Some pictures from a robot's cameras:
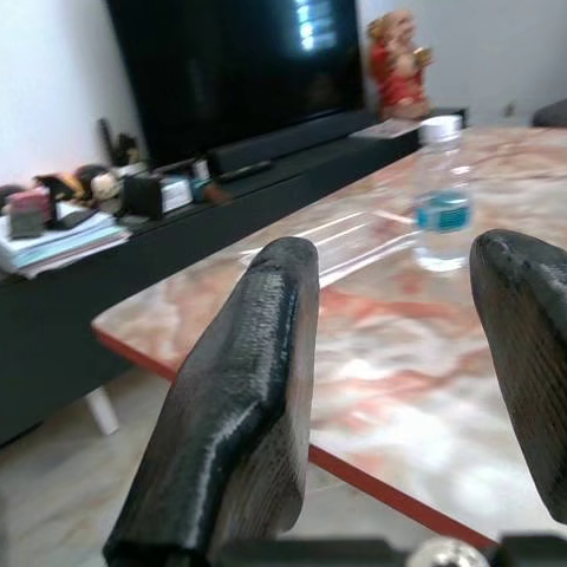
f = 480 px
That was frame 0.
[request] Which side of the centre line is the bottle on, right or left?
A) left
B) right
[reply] B
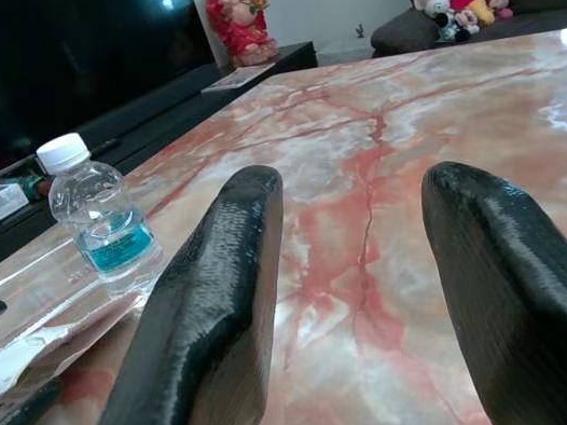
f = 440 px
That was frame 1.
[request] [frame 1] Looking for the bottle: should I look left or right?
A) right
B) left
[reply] B
